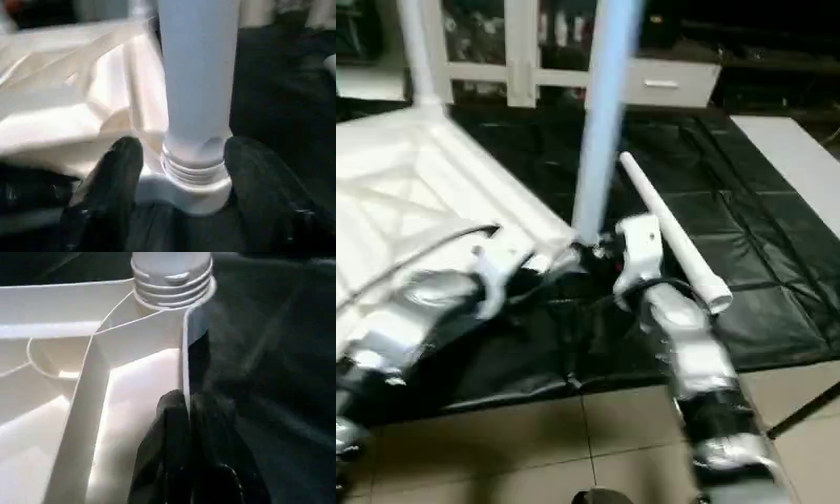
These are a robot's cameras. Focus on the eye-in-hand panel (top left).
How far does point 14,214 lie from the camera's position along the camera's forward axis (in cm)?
14.9

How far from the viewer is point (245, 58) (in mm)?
350

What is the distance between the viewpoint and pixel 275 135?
7.83 inches

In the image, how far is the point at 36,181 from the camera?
171mm

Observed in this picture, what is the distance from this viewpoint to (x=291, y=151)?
0.595 feet
